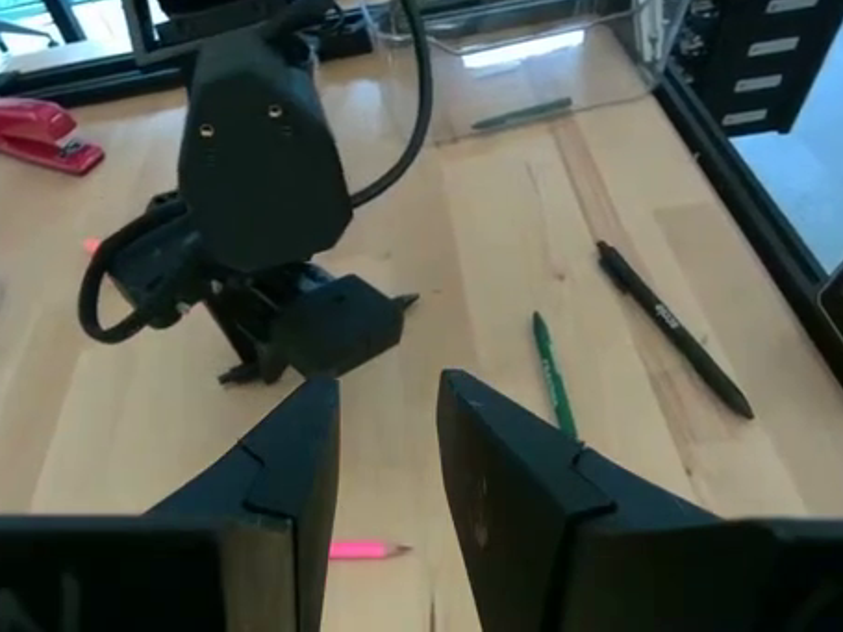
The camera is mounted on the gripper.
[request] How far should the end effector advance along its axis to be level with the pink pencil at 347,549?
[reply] 15.6 centimetres.
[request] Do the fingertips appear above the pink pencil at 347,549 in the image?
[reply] Yes.
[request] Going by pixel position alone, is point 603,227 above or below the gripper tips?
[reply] Above.
